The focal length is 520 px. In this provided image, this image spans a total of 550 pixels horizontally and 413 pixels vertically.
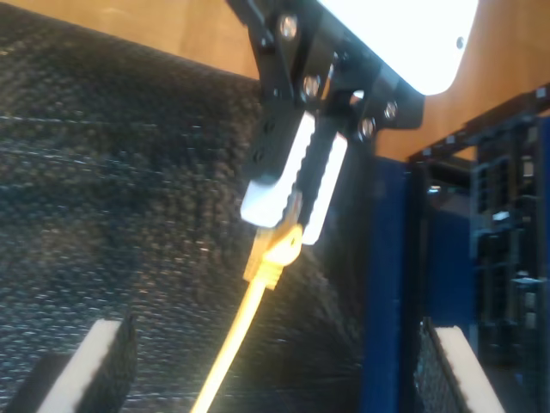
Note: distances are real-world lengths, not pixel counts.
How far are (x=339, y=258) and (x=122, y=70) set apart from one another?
0.306 meters

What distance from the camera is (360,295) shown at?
601 millimetres

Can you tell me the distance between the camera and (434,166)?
0.688 meters

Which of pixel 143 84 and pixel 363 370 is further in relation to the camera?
pixel 363 370

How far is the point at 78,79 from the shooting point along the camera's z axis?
1.658ft

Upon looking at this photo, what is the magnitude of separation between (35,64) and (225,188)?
0.212 metres

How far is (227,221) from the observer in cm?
54.3

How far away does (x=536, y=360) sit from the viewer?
46.0cm

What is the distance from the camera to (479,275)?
20.96 inches

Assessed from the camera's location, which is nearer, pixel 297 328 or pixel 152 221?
pixel 152 221

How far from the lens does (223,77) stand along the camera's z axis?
1.870ft

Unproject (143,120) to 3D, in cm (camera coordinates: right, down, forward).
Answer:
(-13.7, -8.3, 52.4)

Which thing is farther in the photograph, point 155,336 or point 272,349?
point 272,349

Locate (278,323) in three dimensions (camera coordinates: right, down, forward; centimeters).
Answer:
(-0.3, 12.5, 55.0)

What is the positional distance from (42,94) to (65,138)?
46 millimetres

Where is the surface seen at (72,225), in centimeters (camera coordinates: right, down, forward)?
(-19.1, 2.0, 48.1)

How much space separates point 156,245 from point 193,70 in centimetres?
19.0

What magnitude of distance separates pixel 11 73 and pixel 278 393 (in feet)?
1.307

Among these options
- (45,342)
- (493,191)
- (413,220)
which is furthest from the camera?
(413,220)

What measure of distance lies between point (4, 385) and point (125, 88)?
0.950 feet

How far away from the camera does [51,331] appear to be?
18.04 inches

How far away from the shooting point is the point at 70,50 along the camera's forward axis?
508mm

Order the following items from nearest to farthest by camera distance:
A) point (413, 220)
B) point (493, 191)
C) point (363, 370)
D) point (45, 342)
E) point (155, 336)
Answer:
point (45, 342) → point (155, 336) → point (493, 191) → point (363, 370) → point (413, 220)
